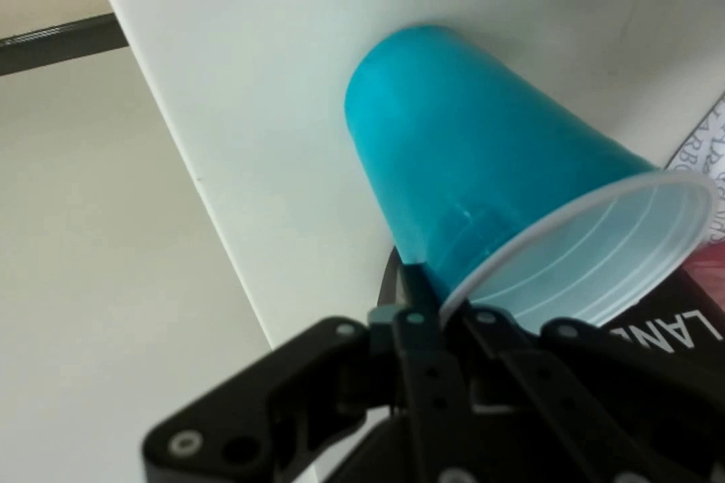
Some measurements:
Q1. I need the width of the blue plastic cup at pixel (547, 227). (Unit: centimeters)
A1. About 7.2 centimeters.

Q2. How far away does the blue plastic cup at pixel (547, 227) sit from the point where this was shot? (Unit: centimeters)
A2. About 12.1 centimeters.

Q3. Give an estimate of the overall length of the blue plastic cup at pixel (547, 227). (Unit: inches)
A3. About 5.3 inches.

